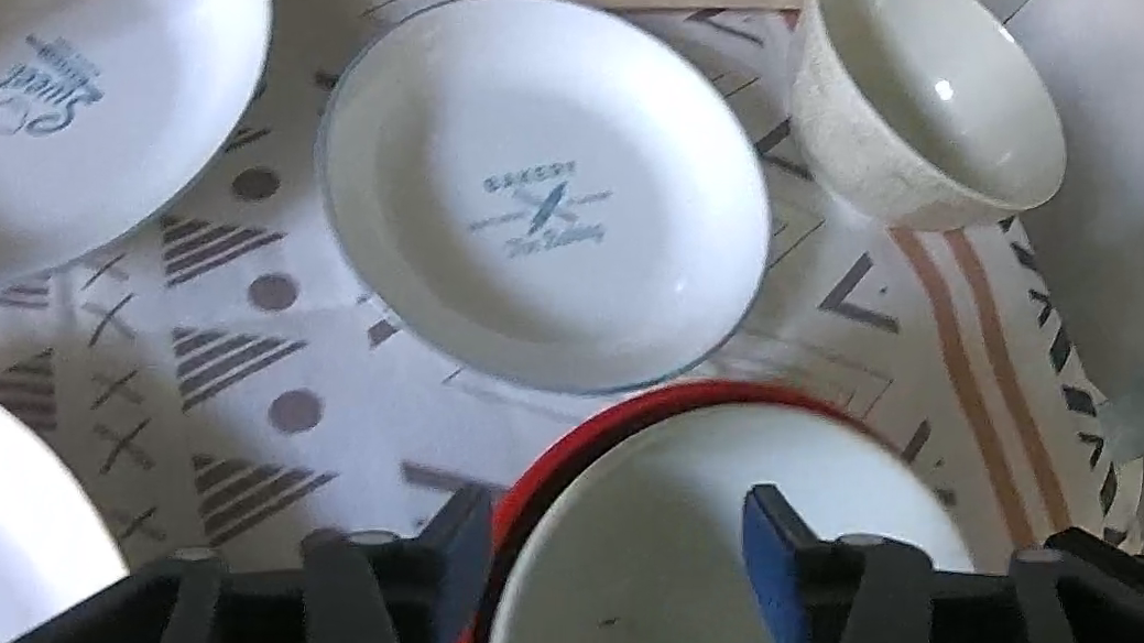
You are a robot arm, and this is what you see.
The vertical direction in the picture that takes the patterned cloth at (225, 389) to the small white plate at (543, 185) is up.
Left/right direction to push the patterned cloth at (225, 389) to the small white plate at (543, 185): right.
